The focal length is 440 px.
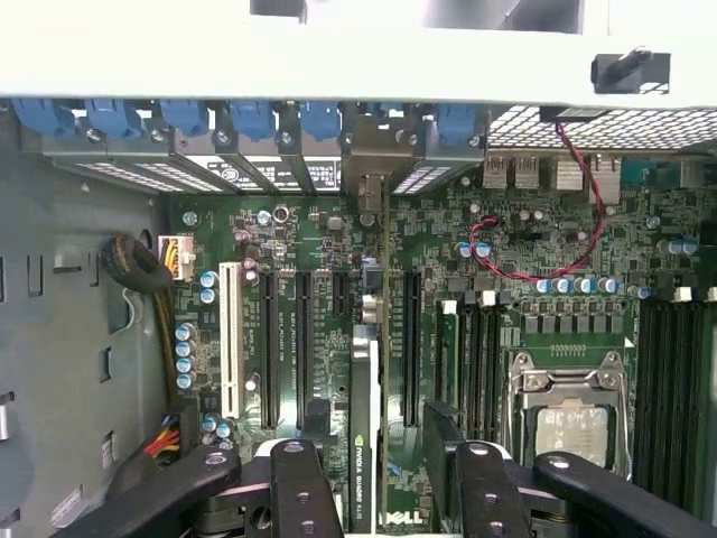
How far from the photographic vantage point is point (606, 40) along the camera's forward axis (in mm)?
105

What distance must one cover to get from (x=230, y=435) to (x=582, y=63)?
0.244m

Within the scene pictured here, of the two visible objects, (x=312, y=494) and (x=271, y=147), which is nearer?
(x=312, y=494)

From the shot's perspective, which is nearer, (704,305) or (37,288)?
(37,288)

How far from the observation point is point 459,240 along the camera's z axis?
256 mm

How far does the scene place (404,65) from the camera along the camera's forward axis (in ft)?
0.332

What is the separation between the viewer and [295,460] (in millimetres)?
98

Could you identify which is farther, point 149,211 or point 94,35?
point 149,211

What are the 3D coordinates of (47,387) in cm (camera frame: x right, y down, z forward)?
(-11.0, 4.0, 15.5)

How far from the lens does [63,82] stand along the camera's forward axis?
0.098 metres

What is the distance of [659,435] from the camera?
0.873 feet

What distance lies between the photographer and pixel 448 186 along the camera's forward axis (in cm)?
25.3

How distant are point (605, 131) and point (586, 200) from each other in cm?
5.3

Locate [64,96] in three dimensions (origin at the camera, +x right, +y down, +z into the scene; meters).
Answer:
(-0.067, -0.040, 0.099)

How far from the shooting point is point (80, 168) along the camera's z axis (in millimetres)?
159

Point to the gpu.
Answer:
(369, 416)

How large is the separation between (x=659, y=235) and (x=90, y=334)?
1.006ft
